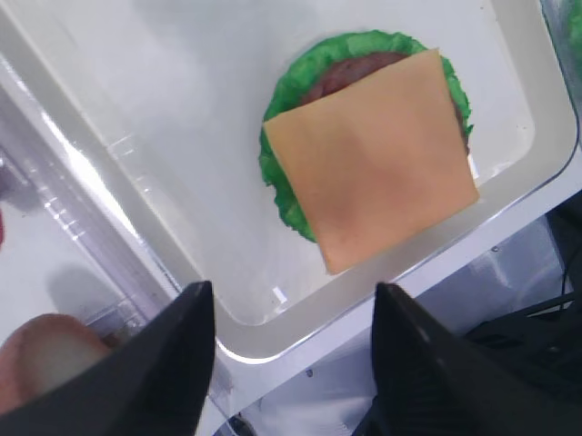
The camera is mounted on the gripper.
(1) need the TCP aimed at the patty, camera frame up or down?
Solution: Up.
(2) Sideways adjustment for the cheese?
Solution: 0.038 m right.
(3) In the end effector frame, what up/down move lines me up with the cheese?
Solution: 0.011 m up.
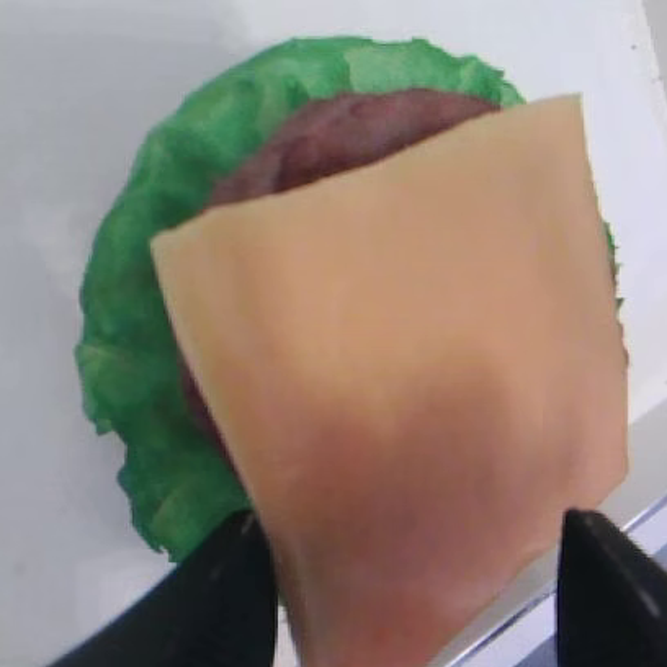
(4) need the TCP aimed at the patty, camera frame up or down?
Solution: Up.
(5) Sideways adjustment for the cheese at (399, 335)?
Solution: 0.003 m left.
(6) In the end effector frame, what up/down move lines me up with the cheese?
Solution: 0.030 m up.
